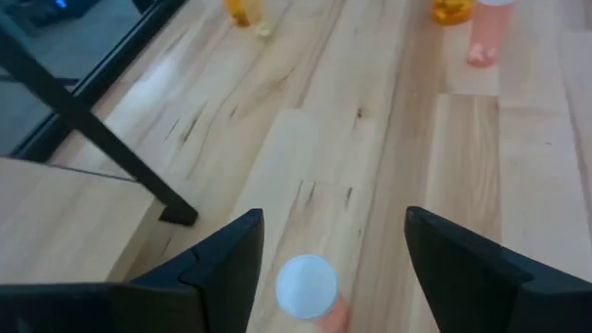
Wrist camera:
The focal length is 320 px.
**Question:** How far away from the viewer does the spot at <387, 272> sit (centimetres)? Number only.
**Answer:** 18.4

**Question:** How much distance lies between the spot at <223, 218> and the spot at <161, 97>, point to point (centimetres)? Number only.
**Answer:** 17.9

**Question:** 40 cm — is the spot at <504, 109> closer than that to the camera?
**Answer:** Yes.

